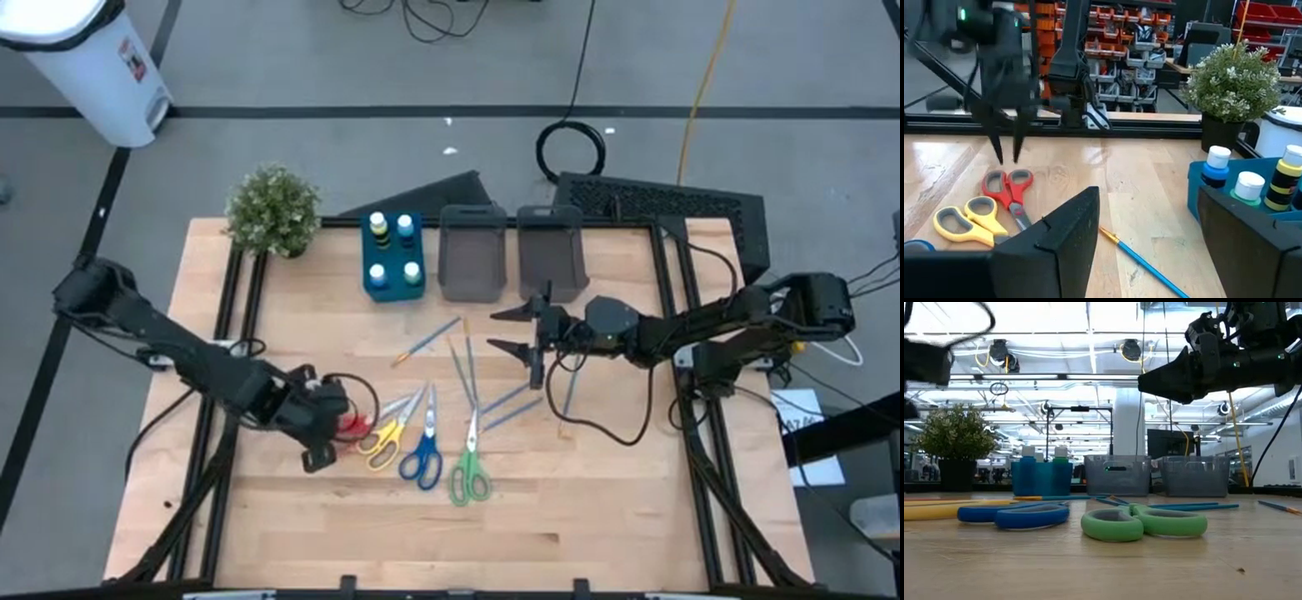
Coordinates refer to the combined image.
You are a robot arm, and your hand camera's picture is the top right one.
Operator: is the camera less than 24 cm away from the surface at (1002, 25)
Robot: No.
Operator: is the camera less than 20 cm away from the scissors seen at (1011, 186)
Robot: No.
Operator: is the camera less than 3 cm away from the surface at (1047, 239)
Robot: No.
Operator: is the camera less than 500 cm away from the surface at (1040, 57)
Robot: Yes.
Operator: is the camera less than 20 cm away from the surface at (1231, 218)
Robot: Yes.
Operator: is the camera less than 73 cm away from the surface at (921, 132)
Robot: Yes.
